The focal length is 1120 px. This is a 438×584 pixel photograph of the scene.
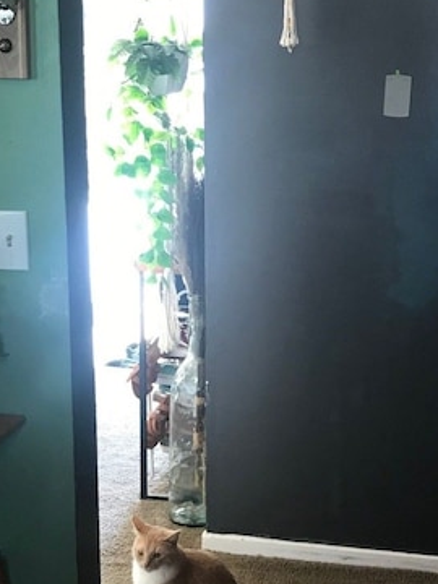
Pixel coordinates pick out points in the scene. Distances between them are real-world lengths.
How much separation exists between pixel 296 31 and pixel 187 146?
567mm

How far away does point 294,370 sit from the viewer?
3.23 metres

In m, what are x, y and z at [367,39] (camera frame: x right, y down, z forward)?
(0.40, -0.69, 3.00)

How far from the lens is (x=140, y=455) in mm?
3936

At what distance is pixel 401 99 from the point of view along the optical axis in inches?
118

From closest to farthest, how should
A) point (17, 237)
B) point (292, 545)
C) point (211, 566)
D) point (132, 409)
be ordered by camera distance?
point (17, 237), point (211, 566), point (292, 545), point (132, 409)

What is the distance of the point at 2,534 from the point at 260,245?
46.0 inches

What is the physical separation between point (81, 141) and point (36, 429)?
0.61 metres

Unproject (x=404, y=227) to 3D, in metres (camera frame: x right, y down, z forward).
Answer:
(0.51, -0.18, 3.06)

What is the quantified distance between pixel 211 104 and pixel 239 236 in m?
0.38

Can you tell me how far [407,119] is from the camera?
300cm

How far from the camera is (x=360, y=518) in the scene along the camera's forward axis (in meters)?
3.27

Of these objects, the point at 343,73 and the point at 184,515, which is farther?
the point at 184,515

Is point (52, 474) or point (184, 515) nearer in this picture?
point (52, 474)

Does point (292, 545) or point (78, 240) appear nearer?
point (78, 240)

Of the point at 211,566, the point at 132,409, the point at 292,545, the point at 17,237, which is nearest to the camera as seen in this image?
the point at 17,237

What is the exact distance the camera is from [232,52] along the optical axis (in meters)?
3.13

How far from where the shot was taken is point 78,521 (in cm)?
239

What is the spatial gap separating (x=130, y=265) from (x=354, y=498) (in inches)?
54.6

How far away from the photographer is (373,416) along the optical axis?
3186 mm

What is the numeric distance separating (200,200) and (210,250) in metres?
0.22

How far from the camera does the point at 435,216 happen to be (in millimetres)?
3026

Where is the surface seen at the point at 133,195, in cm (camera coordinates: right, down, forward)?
(-31, -35, 402)
